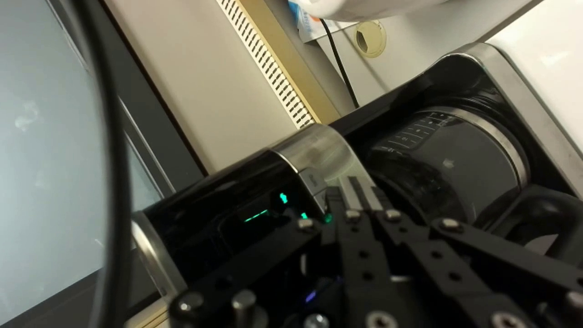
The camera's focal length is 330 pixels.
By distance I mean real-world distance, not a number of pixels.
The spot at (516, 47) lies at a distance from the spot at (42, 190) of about twenty-seven inches.
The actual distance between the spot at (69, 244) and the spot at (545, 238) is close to twenty-five inches.
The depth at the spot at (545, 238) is twelve inches.
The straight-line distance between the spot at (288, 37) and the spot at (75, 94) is seventeen inches.
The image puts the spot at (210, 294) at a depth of three inches.
